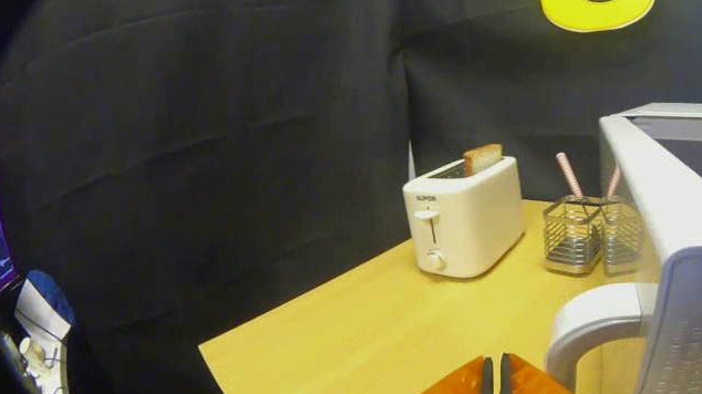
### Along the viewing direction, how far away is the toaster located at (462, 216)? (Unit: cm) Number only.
47.7

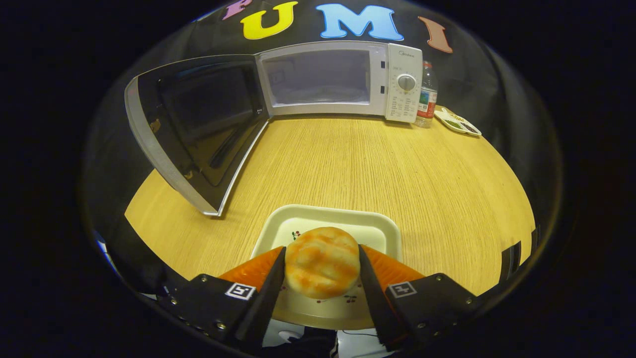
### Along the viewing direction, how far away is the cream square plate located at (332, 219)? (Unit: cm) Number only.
18.6

